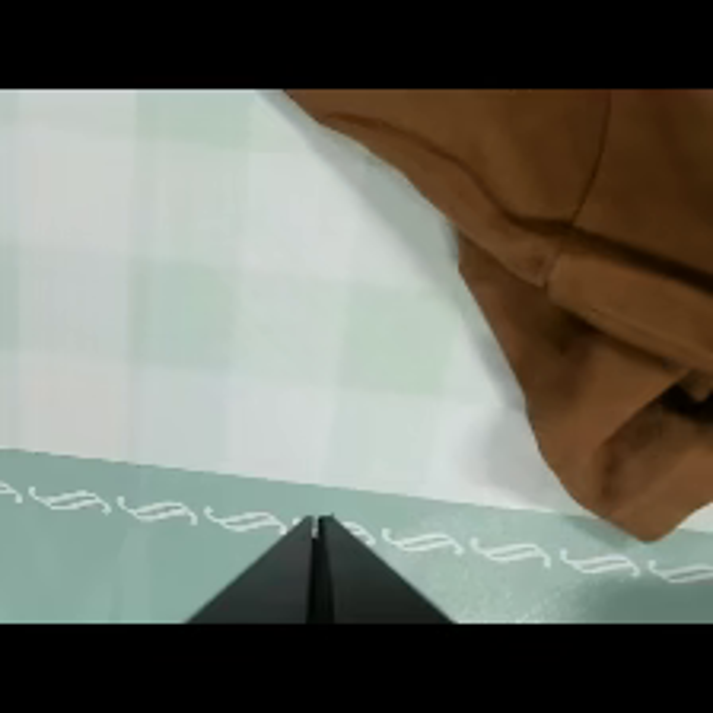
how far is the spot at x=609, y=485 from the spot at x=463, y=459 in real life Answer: Roughly 52 mm in a straight line.
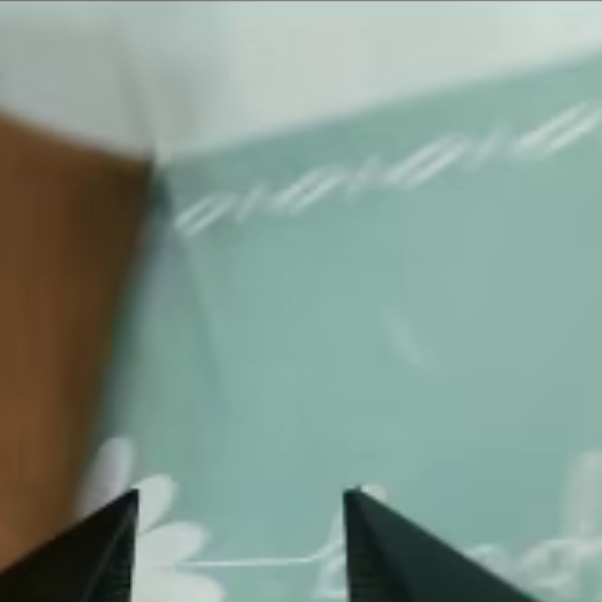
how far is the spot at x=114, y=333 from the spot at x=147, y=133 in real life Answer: Roughly 66 mm in a straight line.
